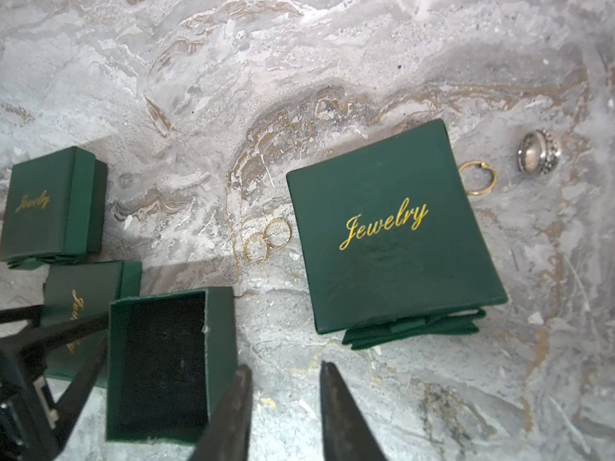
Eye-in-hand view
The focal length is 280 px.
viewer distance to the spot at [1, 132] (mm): 319
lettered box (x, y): [392, 231]
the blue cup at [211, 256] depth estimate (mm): No blue cup visible.
